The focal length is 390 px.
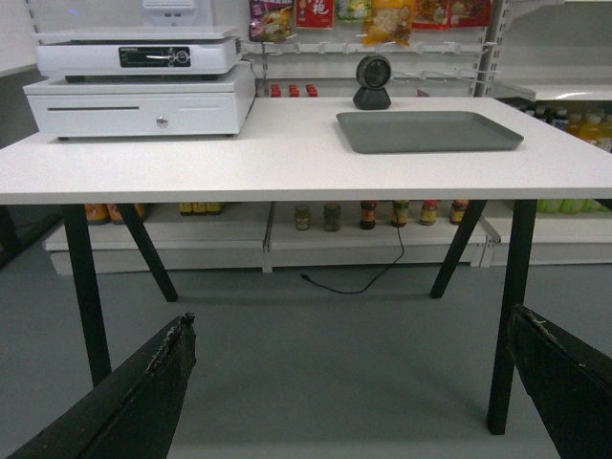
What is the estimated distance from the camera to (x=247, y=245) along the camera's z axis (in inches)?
63.06

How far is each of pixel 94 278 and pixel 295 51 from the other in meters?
1.183

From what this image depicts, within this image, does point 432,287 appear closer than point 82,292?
No

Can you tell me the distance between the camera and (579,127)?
1555mm

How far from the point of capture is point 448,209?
1.803 metres

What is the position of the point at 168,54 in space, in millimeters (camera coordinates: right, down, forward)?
(-270, -341, 724)

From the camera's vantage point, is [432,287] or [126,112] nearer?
[126,112]

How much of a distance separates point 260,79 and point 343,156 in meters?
1.086

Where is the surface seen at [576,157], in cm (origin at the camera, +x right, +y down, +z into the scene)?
(50.2, -14.9, 73.2)

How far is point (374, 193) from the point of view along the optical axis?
0.609 meters

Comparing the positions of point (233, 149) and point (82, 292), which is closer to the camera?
point (233, 149)

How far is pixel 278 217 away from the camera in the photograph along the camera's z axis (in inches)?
70.03

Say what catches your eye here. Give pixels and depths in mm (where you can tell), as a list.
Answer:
- tray [429, 132]
- checkout [239, 154]: 740 mm

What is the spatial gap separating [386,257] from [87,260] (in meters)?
1.136

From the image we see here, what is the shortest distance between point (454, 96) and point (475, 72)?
0.406 ft

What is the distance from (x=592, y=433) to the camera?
0.075 m

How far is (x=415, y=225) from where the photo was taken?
1690 mm

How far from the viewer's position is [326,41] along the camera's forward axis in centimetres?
157.8
